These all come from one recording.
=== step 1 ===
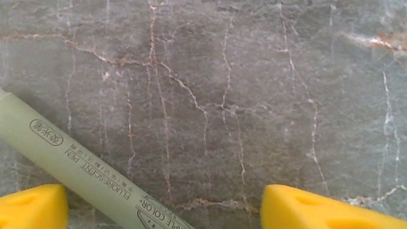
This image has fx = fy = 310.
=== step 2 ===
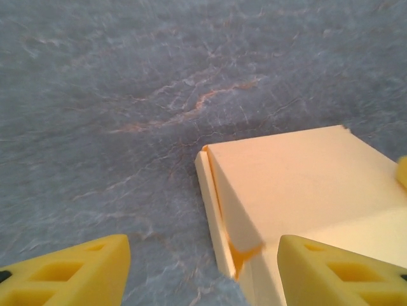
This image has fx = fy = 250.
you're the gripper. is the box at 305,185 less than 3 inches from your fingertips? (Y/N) N
